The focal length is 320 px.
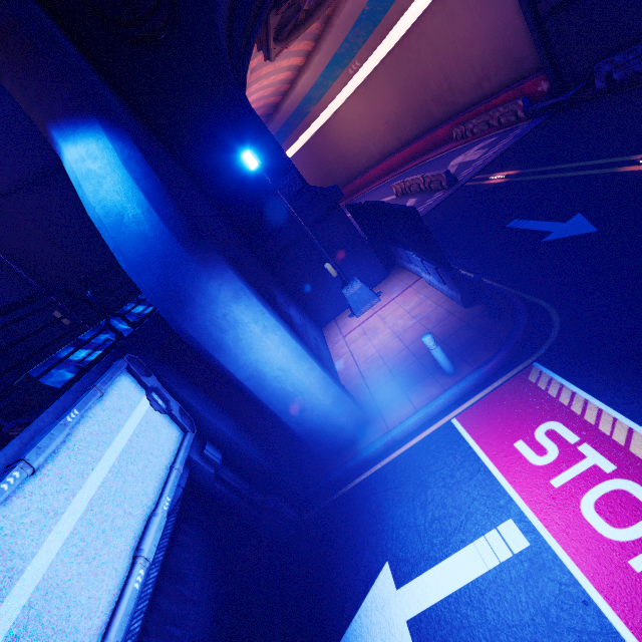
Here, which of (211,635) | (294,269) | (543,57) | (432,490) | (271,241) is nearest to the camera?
(211,635)

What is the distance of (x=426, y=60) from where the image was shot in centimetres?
2191

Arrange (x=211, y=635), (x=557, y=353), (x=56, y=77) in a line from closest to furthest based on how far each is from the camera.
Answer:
(x=211, y=635), (x=557, y=353), (x=56, y=77)

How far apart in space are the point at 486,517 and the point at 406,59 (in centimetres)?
2862

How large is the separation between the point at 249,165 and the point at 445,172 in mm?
11301

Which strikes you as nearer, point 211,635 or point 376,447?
point 211,635

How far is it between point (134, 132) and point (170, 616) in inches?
323

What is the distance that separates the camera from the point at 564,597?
346cm

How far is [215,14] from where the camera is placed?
9508 mm

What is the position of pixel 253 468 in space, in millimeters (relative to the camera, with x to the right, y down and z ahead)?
(-1333, 2913, 6320)

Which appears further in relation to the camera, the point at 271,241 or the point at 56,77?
the point at 271,241

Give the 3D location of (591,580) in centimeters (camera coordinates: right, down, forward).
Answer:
(289, 277, 343)

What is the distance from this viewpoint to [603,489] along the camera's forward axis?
3.92m

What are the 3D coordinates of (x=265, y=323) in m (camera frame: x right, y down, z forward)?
(-1.04, 0.05, 5.97)

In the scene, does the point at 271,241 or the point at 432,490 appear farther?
the point at 271,241

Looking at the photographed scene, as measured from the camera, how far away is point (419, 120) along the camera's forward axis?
25953 millimetres

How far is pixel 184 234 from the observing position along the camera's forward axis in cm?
556

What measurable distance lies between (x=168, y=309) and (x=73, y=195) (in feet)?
25.2

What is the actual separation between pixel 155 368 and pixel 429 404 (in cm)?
513

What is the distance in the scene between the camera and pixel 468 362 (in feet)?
21.5

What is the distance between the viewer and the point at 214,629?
4.36 meters

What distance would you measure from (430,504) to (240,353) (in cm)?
407

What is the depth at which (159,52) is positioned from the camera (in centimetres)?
966
